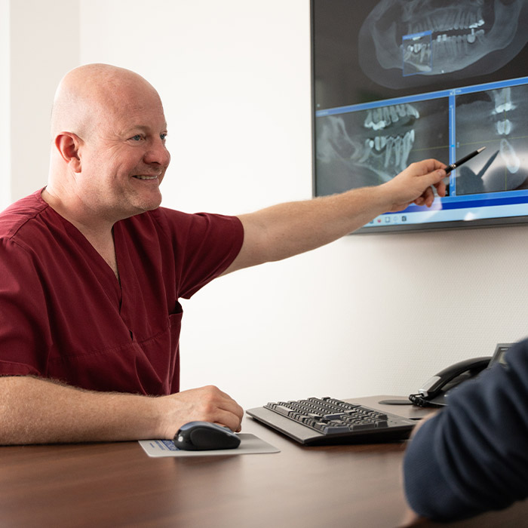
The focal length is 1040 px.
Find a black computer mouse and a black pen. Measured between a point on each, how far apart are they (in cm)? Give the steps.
Black computer mouse: pixel (205, 437), depth ≈ 147.5 cm
Black pen: pixel (463, 160), depth ≈ 204.0 cm
Offset across the image ≈ 65.5 cm
Depth offset = 204.0 - 147.5 = 56.5 cm
Distance = √(offset across the image² + depth offset²) = √(65.5² + 56.5²) = 86.5 cm
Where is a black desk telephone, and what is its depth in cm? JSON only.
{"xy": [454, 378], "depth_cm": 188.6}
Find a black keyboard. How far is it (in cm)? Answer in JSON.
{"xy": [332, 422], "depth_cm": 155.2}
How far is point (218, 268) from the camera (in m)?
2.119
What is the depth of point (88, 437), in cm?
155.0
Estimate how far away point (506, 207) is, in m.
1.996
